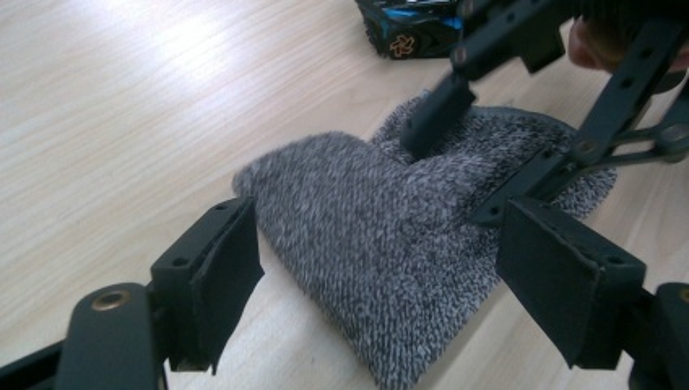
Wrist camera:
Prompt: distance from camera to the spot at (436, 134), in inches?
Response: 6.8

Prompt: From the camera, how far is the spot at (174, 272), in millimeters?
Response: 64

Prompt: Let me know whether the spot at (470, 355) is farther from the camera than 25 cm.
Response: nope

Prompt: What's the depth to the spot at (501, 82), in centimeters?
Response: 23.8

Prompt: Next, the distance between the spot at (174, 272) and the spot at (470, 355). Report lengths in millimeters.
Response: 133

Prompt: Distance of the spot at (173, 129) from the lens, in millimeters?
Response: 209

